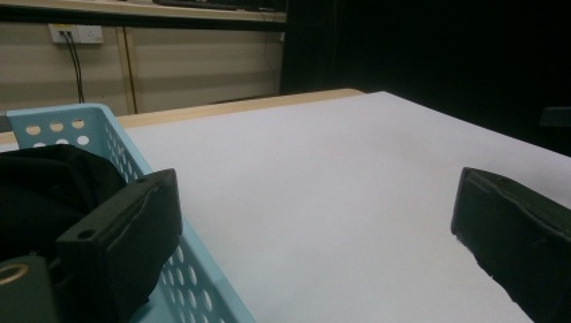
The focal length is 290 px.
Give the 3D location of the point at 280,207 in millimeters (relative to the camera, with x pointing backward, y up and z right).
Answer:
(-294, -46, -5)

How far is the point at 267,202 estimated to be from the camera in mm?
298

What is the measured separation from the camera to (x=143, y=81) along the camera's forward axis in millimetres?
1383

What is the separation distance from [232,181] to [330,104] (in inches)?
12.89

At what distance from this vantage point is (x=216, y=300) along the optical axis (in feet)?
0.383

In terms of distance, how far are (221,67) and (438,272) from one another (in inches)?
62.11

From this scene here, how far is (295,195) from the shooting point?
0.313 m

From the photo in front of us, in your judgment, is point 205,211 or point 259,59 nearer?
point 205,211

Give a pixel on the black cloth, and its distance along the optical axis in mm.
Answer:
(47, 187), 201 mm

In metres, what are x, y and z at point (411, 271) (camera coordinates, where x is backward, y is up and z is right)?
(-0.245, -0.092, 0.106)

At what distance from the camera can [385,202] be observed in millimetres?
324

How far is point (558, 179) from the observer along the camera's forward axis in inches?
16.75

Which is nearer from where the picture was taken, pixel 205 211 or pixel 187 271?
pixel 187 271

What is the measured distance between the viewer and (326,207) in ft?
0.991

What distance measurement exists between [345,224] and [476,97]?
2.584 ft

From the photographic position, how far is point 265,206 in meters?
0.292

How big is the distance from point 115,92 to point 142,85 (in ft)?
0.401

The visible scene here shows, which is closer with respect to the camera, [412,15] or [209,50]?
[412,15]
